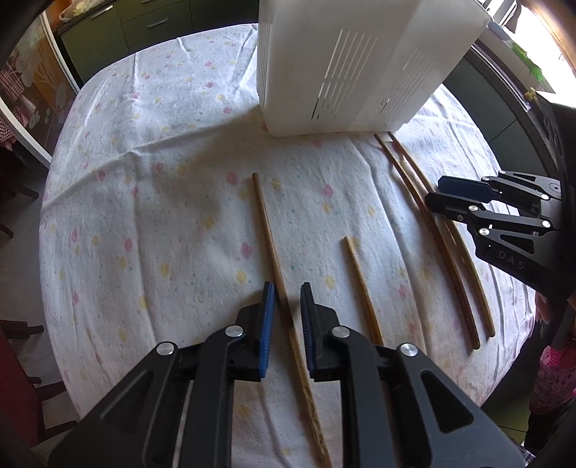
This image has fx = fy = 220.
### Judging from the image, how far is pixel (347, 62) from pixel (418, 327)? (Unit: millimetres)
182 mm.

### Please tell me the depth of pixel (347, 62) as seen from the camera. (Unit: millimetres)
94 mm.

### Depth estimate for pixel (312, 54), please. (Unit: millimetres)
86 mm.

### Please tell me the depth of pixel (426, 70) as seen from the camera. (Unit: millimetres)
96 mm.

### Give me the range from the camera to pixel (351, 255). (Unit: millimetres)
141 mm.

